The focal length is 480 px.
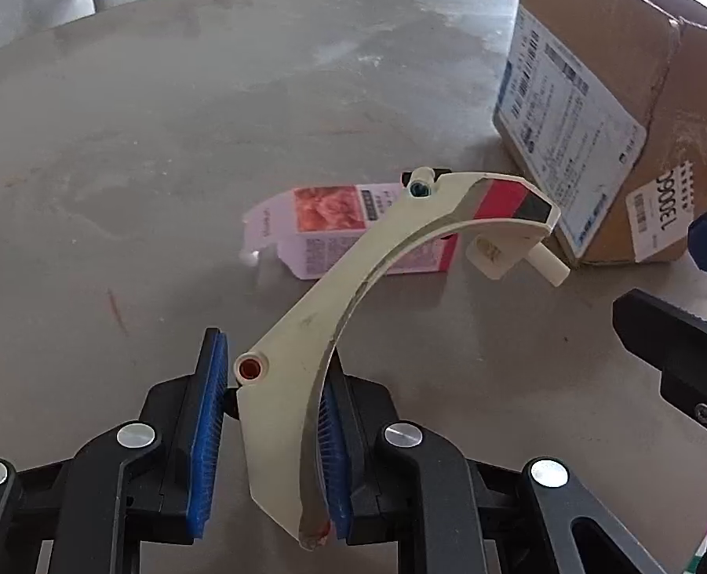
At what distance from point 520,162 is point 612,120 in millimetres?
81

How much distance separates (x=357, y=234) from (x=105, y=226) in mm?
130

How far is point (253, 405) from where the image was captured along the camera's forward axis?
0.311ft

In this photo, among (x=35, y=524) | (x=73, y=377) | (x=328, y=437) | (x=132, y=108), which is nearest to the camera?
(x=35, y=524)

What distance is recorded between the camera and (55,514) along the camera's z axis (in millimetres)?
61

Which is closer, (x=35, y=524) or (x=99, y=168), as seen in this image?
(x=35, y=524)

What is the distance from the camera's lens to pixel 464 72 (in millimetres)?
355

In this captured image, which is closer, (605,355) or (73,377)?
(73,377)

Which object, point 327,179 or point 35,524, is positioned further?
point 327,179

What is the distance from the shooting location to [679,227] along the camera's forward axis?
189 mm

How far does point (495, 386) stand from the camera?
180mm

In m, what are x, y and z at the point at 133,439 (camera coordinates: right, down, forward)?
(-0.036, 0.027, 0.074)

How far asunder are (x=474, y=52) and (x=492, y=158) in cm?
17.3

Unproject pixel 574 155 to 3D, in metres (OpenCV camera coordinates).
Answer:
(0.109, -0.059, 0.210)

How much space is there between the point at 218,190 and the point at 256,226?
5.5cm

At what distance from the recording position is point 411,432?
84 mm

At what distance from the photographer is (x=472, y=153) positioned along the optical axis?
0.278m

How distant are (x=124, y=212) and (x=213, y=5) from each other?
353 millimetres

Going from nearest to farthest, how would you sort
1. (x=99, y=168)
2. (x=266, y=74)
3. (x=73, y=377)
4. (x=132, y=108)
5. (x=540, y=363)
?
(x=73, y=377)
(x=540, y=363)
(x=99, y=168)
(x=132, y=108)
(x=266, y=74)

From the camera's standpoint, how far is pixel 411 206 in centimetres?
12.1

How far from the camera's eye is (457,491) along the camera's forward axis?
0.071 m

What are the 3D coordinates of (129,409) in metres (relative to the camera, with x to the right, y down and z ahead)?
(-0.080, 0.048, 0.162)
